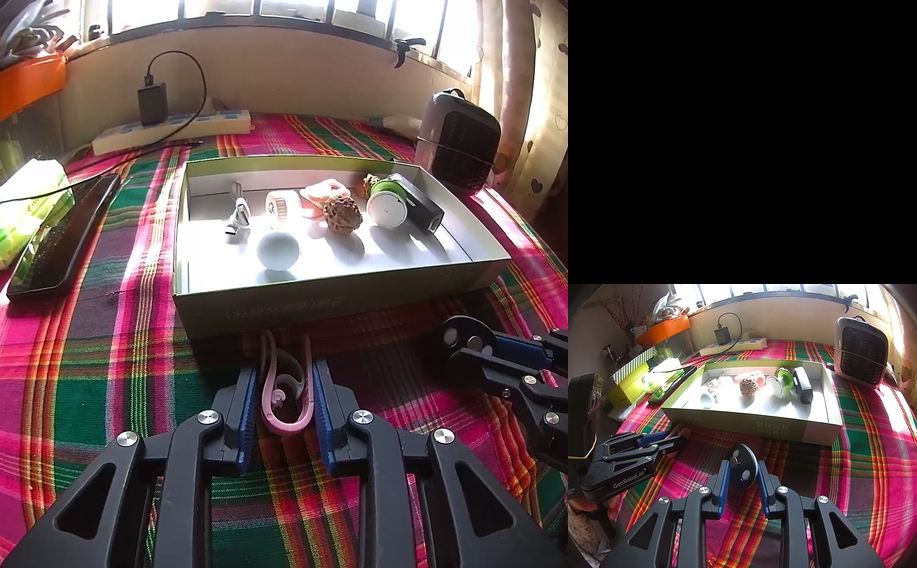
> Looking at this photo, is the spot at (852, 415) farther from the camera than the black disc seen at (743, 469)? True or false?
True.
> Looking at this photo, is the spot at (741, 465) farther from the camera than the spot at (715, 356)? True or false?
False.
> Looking at this photo, is the spot at (651, 385) farther from the camera than the spot at (852, 443)? True or false?
True.
> Looking at this photo, is the spot at (808, 350) farther from the camera than the spot at (695, 496)? True or false?
True.
